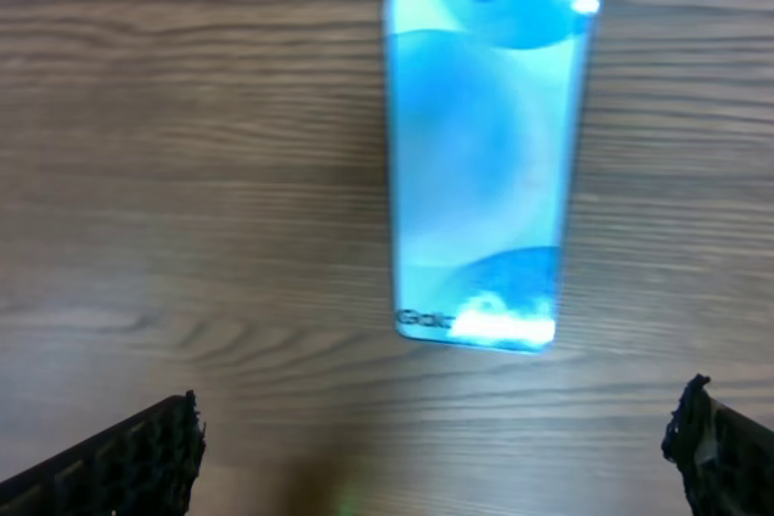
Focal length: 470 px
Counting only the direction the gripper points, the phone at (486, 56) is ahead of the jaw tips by 119 mm.
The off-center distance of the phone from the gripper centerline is 24 mm right.
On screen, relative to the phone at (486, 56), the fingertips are lower.
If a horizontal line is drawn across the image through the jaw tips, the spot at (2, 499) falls below it.
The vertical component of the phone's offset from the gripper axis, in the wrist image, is 64 mm up.
